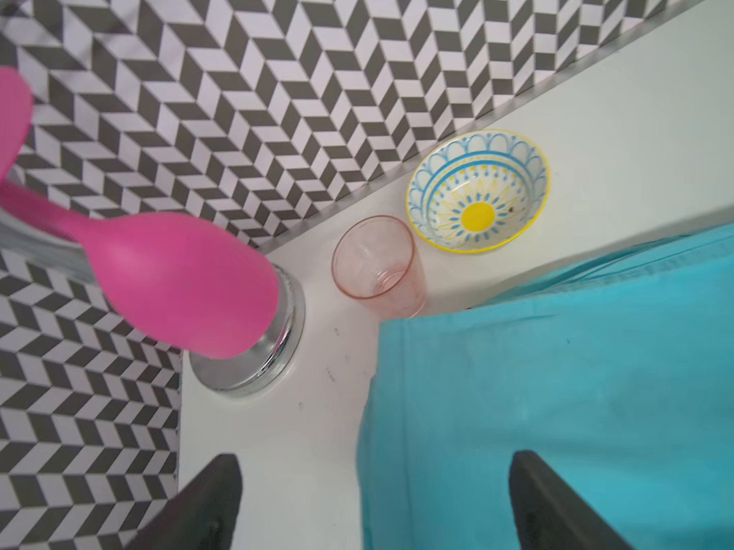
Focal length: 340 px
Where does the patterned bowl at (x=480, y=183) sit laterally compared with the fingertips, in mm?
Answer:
135 millimeters right
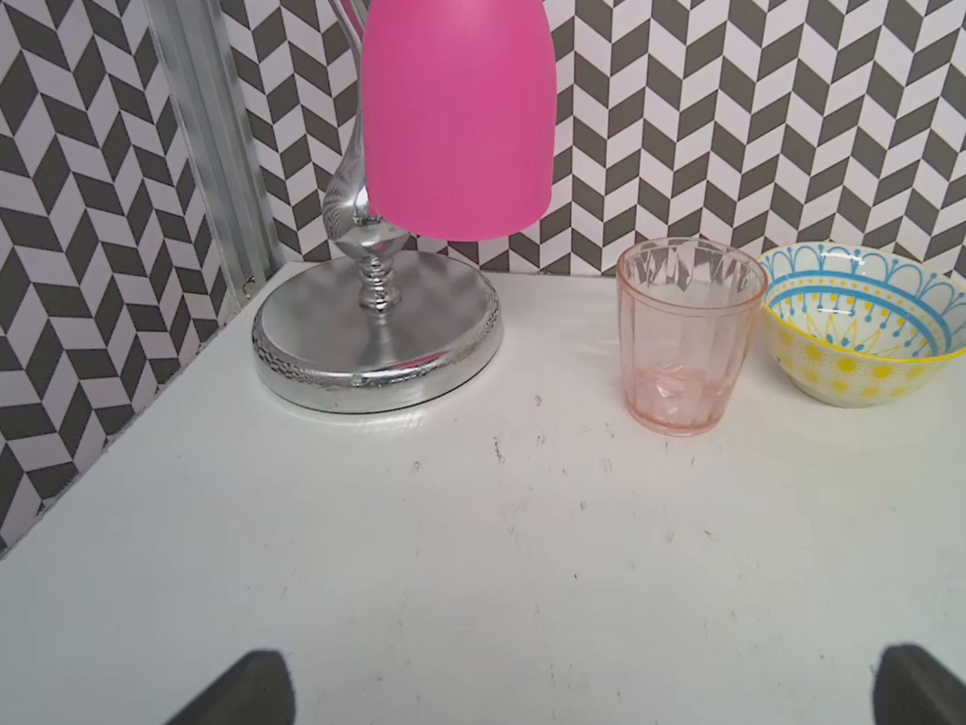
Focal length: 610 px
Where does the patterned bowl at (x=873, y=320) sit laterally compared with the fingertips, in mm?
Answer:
219 millimeters right
